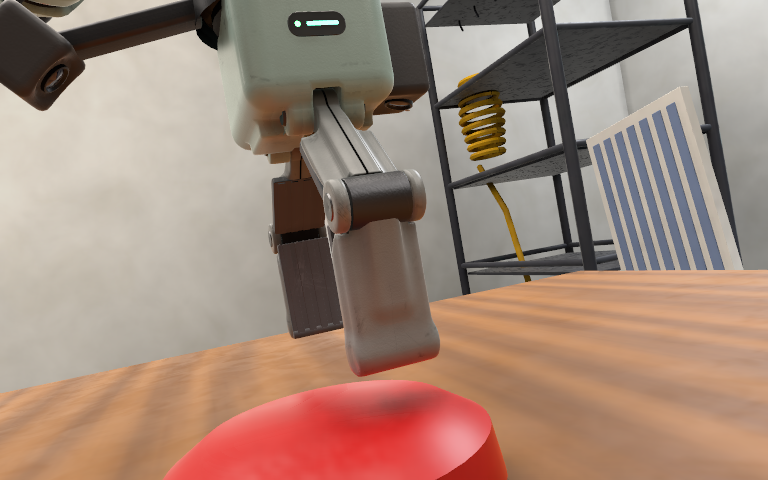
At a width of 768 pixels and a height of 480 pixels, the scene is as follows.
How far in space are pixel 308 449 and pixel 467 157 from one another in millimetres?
3381

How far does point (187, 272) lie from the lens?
9.455 feet

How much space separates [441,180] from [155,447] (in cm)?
317.0

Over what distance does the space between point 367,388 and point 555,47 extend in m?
1.89

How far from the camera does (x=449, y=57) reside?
134.94 inches

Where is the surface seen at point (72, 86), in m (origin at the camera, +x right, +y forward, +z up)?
(-1.543, 2.762, 0.760)

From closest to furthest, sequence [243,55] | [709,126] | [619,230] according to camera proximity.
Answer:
1. [243,55]
2. [619,230]
3. [709,126]

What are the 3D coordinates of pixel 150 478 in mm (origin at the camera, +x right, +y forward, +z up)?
(-92, 220, -94)

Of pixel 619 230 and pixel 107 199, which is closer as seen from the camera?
pixel 619 230

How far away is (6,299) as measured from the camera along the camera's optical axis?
8.608 ft

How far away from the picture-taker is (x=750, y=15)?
2.94m

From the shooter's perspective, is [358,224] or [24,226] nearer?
[358,224]

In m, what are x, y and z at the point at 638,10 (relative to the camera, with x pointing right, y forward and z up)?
(1.650, 3.616, 1.488)

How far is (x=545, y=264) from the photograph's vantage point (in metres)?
2.09

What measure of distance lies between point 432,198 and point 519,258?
0.93 m

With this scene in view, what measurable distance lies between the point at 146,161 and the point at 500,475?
3015 millimetres

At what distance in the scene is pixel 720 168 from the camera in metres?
2.05

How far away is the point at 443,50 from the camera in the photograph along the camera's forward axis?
341.7 centimetres

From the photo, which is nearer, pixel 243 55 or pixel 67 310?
pixel 243 55

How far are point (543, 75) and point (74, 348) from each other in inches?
100.75

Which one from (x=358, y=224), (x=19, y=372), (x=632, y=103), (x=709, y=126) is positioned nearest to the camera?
(x=358, y=224)

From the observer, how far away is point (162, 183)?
9.410 feet

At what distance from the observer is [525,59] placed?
2.21 m
